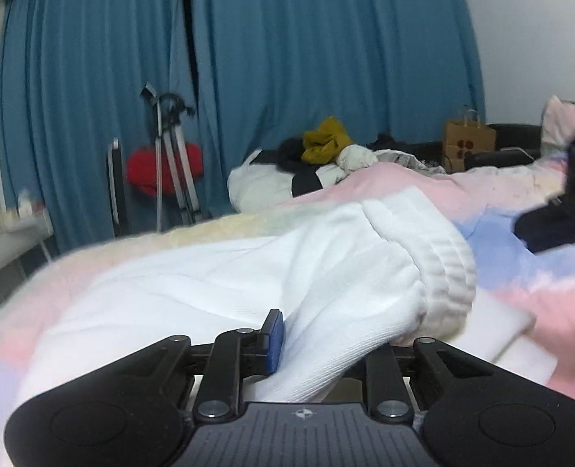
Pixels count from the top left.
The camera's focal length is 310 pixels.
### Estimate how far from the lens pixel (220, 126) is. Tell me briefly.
The distance between the lens and pixel (220, 126) is 152.7 cm.

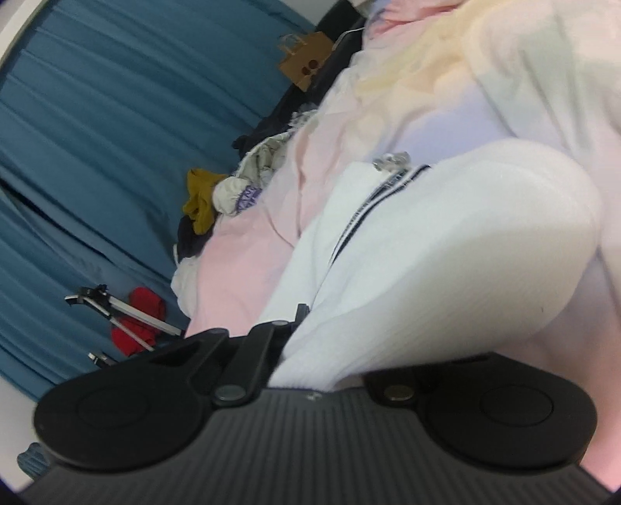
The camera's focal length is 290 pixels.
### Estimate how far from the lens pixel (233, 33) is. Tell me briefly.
The distance between the lens and pixel (233, 33) is 127.5 cm.

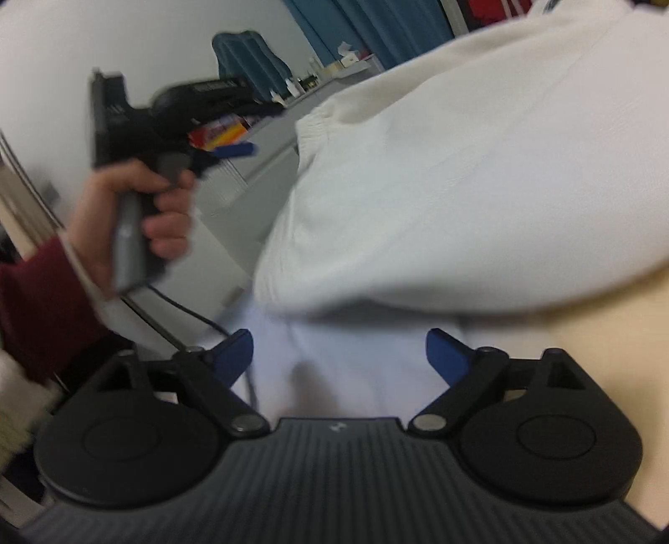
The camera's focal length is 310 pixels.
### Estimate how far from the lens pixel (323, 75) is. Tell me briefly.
The distance between the lens and pixel (323, 75) is 167.8 cm.

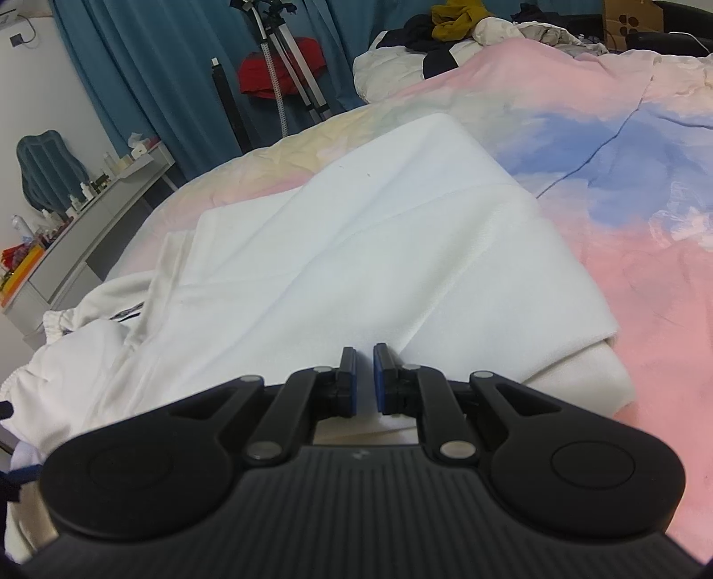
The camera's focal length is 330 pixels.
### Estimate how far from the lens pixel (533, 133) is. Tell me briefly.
The distance between the lens and pixel (533, 133) is 29.7 cm.

